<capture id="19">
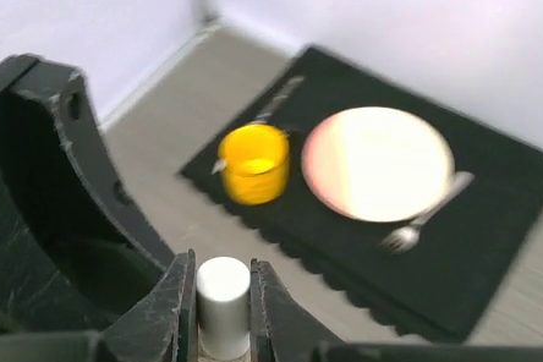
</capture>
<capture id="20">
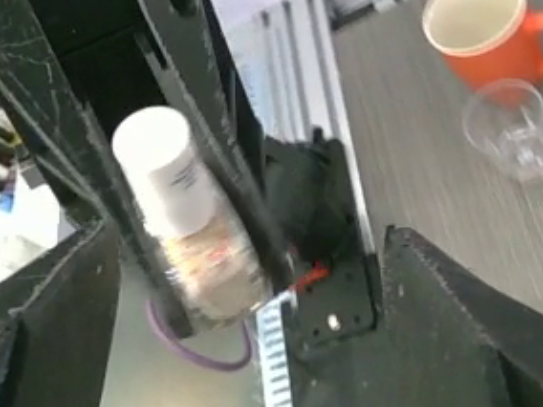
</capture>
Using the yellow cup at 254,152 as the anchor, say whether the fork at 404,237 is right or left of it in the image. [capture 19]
Right.

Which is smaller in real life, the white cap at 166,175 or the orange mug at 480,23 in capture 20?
The white cap.

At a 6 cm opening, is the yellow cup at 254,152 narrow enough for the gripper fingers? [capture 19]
No.

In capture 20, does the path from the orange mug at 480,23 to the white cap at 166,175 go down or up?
Down.

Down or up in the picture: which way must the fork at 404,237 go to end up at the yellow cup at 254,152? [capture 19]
Up.

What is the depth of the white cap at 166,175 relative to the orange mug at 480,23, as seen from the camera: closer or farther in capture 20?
Closer.

